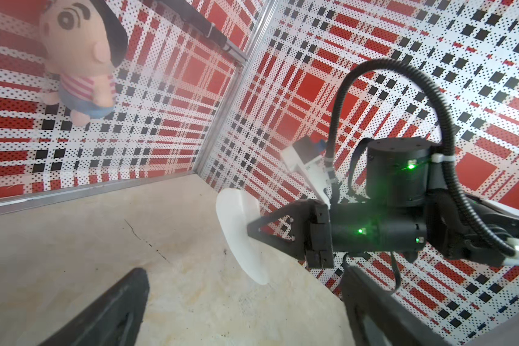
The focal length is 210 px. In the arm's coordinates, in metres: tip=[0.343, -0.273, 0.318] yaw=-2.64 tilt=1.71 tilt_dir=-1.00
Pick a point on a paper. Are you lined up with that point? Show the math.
Paper: at (238, 231)
Where the gripper would land if lowered vertically: below the picture
Gap right in the picture ≈ 0.032 m
Gap up in the picture ≈ 0.155 m
Picture right, in the arm's axes = (cos(yaw), sin(yaw)) = (cos(-2.64), sin(-2.64)) = (-0.877, -0.481)
Picture up, in the arm's axes = (-sin(yaw), cos(yaw)) = (0.481, -0.877)
Move = gap right * picture right + gap up * picture up = 0.032 * (-0.877, -0.481) + 0.155 * (0.481, -0.877) = (0.046, -0.151) m
New position = tip + move = (0.343, -0.273) + (0.046, -0.151) = (0.389, -0.424) m
Length of the move = sqrt(0.046^2 + (-0.151)^2) = 0.158 m
Lined up (within 0.02 m)? 0.158 >= 0.02, so no
